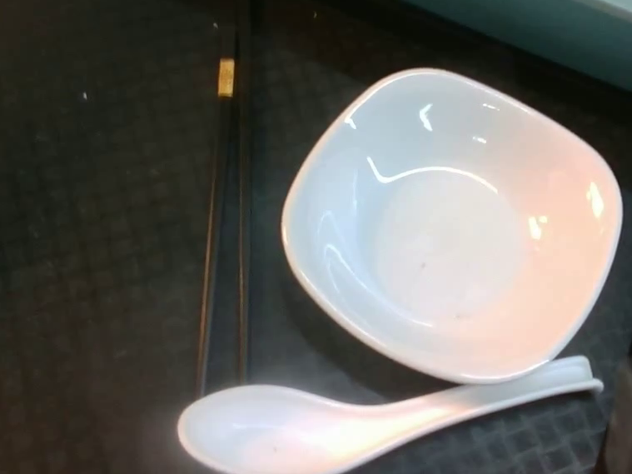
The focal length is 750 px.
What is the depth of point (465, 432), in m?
0.299
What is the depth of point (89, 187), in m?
0.330
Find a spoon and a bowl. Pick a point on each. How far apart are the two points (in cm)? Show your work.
Spoon: at (274, 434), depth: about 27.5 cm
Bowl: at (455, 209), depth: about 33.4 cm
Difference across the image: about 10.9 cm
Depth difference = 33.4 - 27.5 = 5.9 cm
Straight-line distance = sqrt(difference across the image^2 + depth difference^2) = sqrt(10.9^2 + 5.9^2) = 12.4 cm
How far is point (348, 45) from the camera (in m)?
0.373
